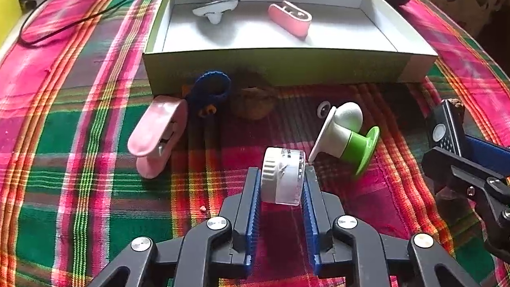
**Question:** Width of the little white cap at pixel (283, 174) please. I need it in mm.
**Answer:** 18

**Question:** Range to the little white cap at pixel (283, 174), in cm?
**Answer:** 10.7

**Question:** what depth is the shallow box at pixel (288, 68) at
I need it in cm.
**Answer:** 16.9

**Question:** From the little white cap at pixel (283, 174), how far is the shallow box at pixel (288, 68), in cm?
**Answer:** 8.4

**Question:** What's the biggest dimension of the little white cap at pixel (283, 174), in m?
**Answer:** 0.026

